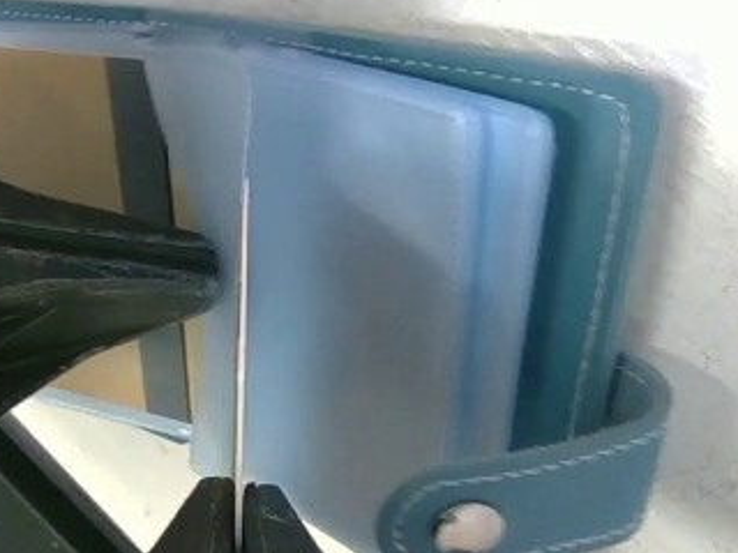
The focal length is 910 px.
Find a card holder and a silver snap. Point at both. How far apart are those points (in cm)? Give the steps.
Card holder: pixel (554, 468), depth ≈ 13.1 cm
Silver snap: pixel (469, 528), depth ≈ 13.8 cm
Gap across the image ≈ 1.4 cm
Depth gap = 13.8 - 13.1 = 0.7 cm
Distance = sqrt(gap across the image^2 + depth gap^2) = sqrt(1.4^2 + 0.7^2) = 1.6 cm
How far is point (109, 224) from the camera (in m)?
0.170
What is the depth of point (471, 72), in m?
0.136
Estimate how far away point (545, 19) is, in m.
0.131
